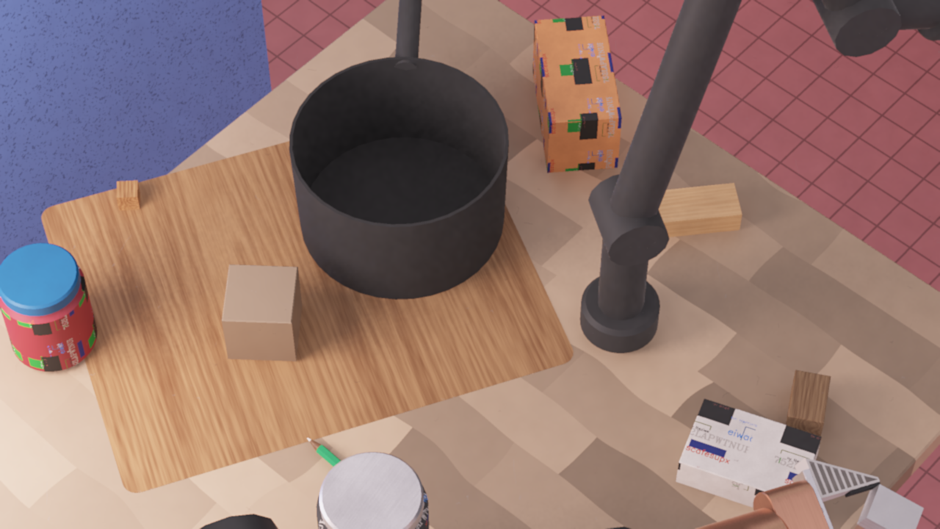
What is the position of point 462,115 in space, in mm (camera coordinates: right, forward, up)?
(-7, 2078, 141)

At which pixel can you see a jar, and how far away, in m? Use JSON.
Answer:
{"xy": [46, 307], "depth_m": 1.897}

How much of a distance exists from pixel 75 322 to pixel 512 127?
482mm

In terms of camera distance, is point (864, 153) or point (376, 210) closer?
point (376, 210)

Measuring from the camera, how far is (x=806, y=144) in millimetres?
3109

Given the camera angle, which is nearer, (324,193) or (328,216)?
(328,216)

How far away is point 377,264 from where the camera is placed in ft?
6.493

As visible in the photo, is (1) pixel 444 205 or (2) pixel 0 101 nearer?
(1) pixel 444 205

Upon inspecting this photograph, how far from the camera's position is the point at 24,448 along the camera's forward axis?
1.929 m

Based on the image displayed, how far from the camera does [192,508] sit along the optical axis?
1.894m

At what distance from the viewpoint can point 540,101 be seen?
2.122 metres

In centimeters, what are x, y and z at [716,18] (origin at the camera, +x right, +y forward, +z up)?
(18.8, 166.6, 18.7)

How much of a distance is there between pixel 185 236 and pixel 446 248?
0.265m

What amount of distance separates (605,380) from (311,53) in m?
1.356

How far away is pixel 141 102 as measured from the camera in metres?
2.561

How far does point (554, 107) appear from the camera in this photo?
2061 millimetres

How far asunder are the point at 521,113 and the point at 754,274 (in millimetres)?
290

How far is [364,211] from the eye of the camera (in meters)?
2.079
